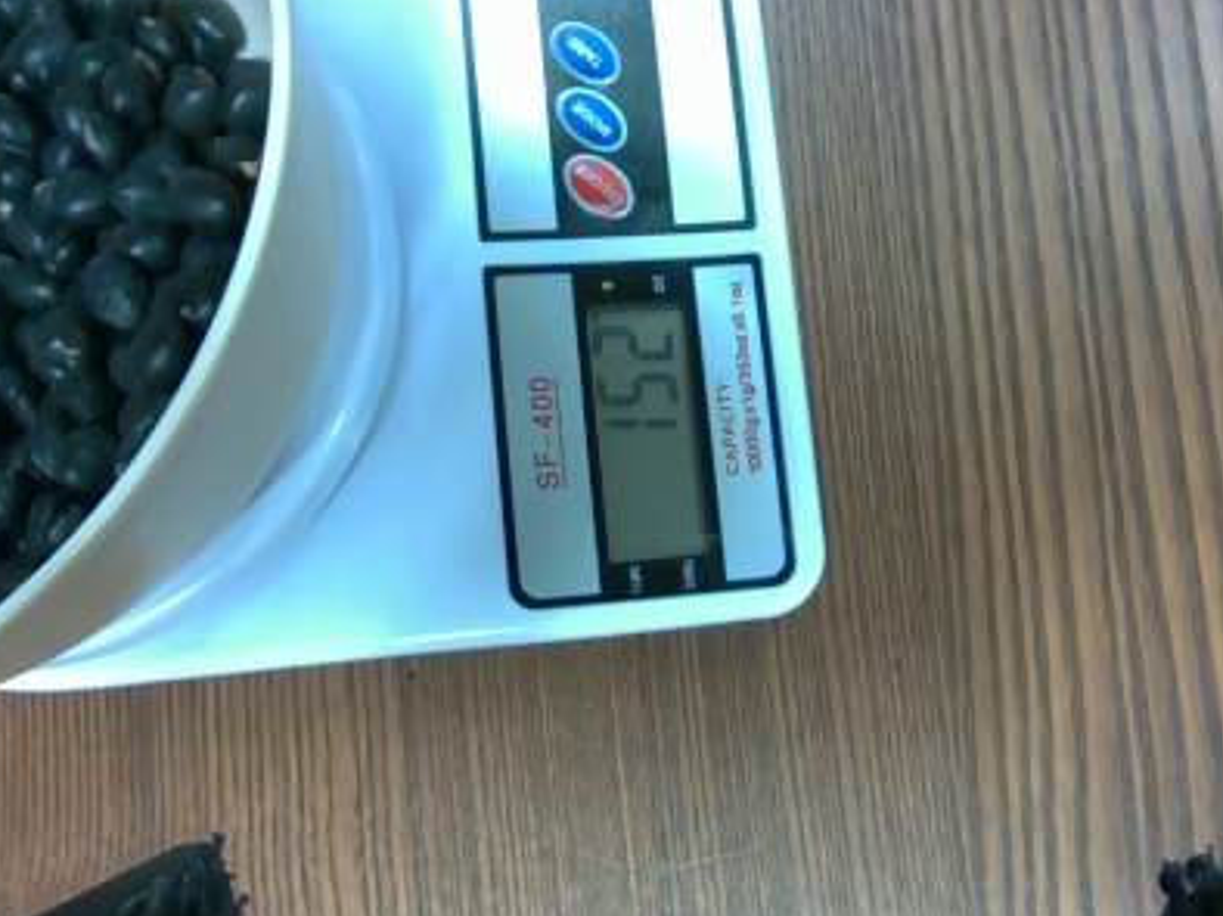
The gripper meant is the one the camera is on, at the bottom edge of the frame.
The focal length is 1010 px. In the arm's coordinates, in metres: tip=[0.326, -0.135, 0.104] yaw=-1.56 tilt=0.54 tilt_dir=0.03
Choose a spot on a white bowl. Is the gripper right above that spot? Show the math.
White bowl: pixel (190, 479)
Going straight down, the gripper lands at: (733, 754)
Gap right in the image ≈ -0.066 m
Gap up in the image ≈ 0.044 m
Image right, in the arm's axes = (cos(yaw), sin(yaw)) = (cos(-1.56), sin(-1.56)) = (0.011, -1.000)
Image up, in the arm's axes = (-sin(yaw), cos(yaw)) = (1.000, 0.011)
Move = gap right × image right + gap up × image up = -0.066 × (0.011, -1.000) + 0.044 × (1.000, 0.011) = (0.043, 0.066) m
Target = tip + move = (0.326, -0.135) + (0.043, 0.066) = (0.369, -0.069) m
Distance to move = √(0.043² + 0.066²) = 0.079 m
Lined up (within 0.02 m)? 0.079 ≥ 0.02, so no
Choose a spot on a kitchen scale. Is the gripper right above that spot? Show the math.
Kitchen scale: pixel (544, 482)
Going straight down, the gripper lands at: (733, 754)
Gap right in the image ≈ -0.037 m
Gap up in the image ≈ 0.054 m
Image right, in the arm's axes = (cos(yaw), sin(yaw)) = (cos(-1.56), sin(-1.56)) = (0.011, -1.000)
Image up, in the arm's axes = (-sin(yaw), cos(yaw)) = (1.000, 0.011)
Move = gap right × image right + gap up × image up = -0.037 × (0.011, -1.000) + 0.054 × (1.000, 0.011) = (0.054, 0.038) m
Target = tip + move = (0.326, -0.135) + (0.054, 0.038) = (0.380, -0.097) m
Distance to move = √(0.054² + 0.038²) = 0.066 m
Lined up (within 0.02 m)? 0.066 ≥ 0.02, so no
